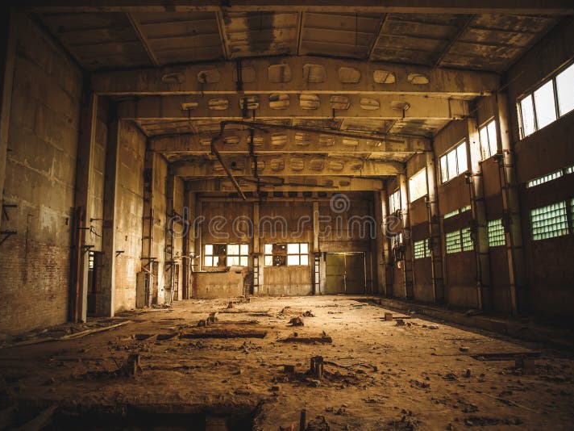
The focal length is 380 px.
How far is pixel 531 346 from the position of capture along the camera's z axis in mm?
6878

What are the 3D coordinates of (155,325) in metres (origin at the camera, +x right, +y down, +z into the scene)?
(-3.45, 2.90, 10.02)

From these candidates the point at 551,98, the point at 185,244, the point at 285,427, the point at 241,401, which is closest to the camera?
the point at 285,427

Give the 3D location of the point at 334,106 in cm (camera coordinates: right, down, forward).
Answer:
(161, -363, 1270)

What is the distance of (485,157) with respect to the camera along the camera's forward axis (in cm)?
1204

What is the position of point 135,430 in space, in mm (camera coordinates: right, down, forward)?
(-1530, 2174, 3856)

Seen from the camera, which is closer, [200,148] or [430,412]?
[430,412]

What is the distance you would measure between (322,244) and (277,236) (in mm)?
2846

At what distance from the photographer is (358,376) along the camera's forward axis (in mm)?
4826

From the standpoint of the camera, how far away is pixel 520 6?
24.1 feet

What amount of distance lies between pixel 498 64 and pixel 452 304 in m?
8.16

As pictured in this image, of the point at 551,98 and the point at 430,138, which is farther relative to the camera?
the point at 430,138

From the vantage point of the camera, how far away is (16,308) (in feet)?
26.2

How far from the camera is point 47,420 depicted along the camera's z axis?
3.78 m

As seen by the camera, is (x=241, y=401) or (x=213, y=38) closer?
(x=241, y=401)

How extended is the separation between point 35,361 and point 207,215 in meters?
18.2

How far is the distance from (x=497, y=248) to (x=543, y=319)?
2773mm

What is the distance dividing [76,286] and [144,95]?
21.3 ft

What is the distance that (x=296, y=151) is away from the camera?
50.8 ft

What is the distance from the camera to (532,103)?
9981mm

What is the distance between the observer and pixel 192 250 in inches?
870

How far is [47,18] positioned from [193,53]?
3462mm

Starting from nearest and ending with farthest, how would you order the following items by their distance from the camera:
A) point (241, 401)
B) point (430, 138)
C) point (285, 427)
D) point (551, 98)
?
point (285, 427) → point (241, 401) → point (551, 98) → point (430, 138)
